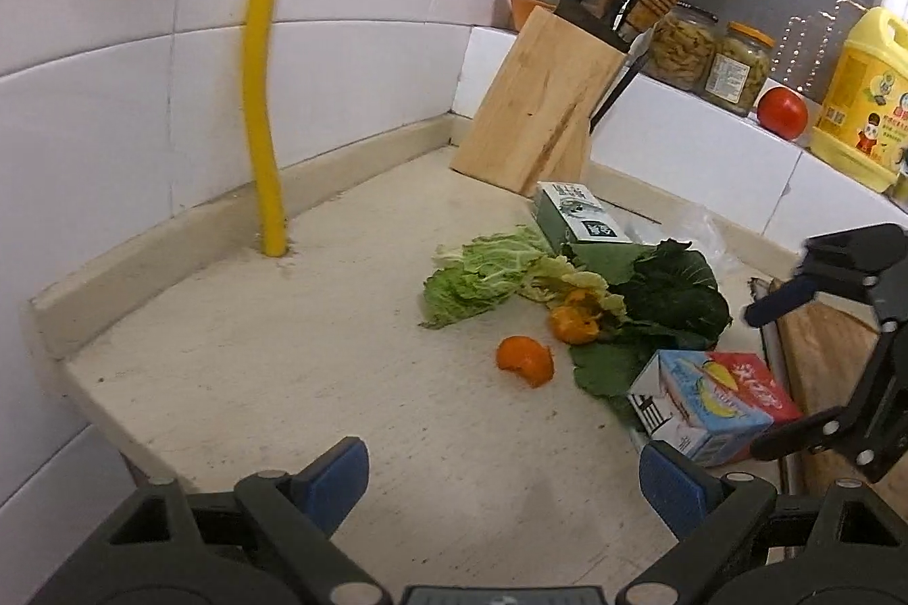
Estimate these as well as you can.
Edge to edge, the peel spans 2.6cm.
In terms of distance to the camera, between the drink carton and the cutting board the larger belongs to the cutting board.
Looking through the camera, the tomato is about 51.4cm away.
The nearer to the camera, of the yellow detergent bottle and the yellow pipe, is the yellow pipe.
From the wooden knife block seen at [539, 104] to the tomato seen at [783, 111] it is 31.2cm.
